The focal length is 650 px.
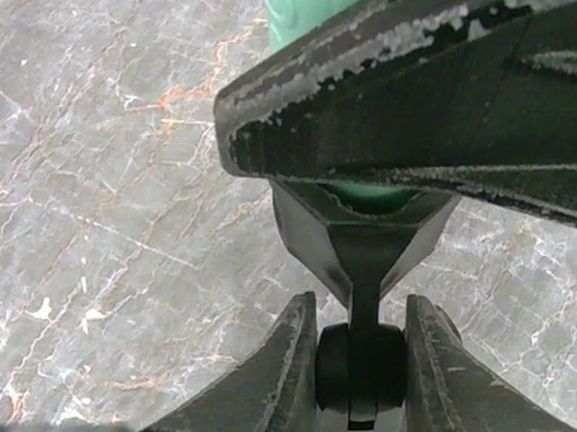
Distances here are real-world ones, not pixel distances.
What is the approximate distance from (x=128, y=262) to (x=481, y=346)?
0.611 ft

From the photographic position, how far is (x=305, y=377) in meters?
0.110

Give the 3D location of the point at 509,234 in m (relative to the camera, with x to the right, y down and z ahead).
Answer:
(0.122, 0.010, 0.345)

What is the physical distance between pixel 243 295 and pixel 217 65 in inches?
5.70

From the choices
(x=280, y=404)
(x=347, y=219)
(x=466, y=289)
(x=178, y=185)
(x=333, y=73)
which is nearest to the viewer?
(x=333, y=73)

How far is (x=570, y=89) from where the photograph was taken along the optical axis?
2.52 inches

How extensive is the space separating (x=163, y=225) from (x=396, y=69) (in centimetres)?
30.5

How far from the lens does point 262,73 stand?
71mm

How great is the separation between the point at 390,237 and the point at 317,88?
0.055 meters

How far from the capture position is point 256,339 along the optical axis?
32.9 centimetres

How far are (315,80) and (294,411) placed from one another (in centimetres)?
5.3

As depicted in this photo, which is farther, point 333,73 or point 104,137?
point 104,137

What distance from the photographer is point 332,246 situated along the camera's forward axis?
116 mm

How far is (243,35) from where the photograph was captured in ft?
1.336

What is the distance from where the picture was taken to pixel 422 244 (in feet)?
0.399

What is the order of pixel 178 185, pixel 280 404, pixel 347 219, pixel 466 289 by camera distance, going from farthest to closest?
pixel 178 185 → pixel 466 289 → pixel 347 219 → pixel 280 404

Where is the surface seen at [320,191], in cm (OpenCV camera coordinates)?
(0.6, -0.4, 11.2)

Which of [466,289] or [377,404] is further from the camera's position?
[466,289]

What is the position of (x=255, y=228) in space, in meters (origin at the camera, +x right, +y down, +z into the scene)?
(-0.016, 0.007, 0.354)

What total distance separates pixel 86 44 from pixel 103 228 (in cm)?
12.2

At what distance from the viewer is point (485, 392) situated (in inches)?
3.42

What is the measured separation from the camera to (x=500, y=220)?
348 millimetres

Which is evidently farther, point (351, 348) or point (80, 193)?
point (80, 193)
